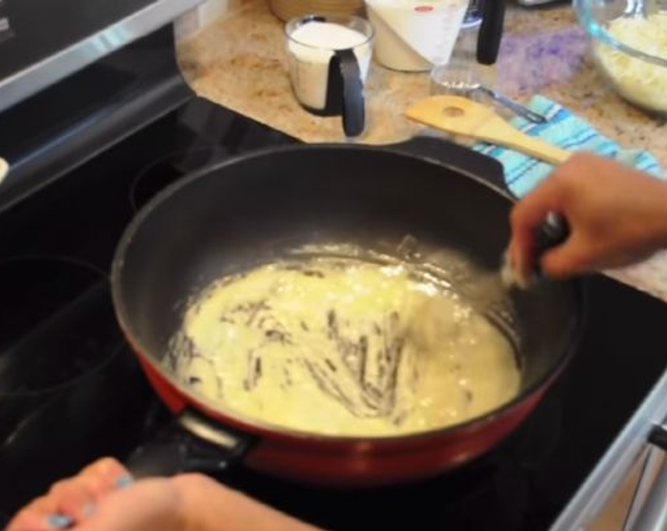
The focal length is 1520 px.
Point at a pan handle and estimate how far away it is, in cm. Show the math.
Location: (189, 448)
Edges: (127, 460), (253, 437)
Size in the image = √((253 − 127)² + (460 − 437)²) = 128 px
Real size ≈ 8.5 cm
Depth = focal length × real size / size in the image = 1520 × 8.5 / 128 = 100.9 cm
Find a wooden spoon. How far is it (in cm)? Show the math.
Location: (482, 126)
Edges: (415, 104), (568, 157)
Size in the image = √((568 − 415)² + (157 − 104)²) = 162 px
Real size ≈ 15.5 cm
Depth = focal length × real size / size in the image = 1520 × 15.5 / 162 = 145.4 cm
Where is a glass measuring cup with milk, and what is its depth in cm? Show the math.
Location: (331, 66)
Edges: (317, 15), (348, 135)
Size in the image = √((348 − 317)² + (135 − 15)²) = 124 px
Real size ≈ 12.0 cm
Depth = focal length × real size / size in the image = 1520 × 12.0 / 124 = 147.1 cm
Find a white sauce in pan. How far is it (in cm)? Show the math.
Location: (344, 350)
Edges: (176, 336), (518, 369)
Size in the image = √((518 − 176)² + (369 − 336)²) = 344 px
Real size ≈ 27.1 cm
Depth = focal length × real size / size in the image = 1520 × 27.1 / 344 = 119.7 cm
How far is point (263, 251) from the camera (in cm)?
130.2
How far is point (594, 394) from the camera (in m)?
1.197
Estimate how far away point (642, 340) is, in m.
1.242
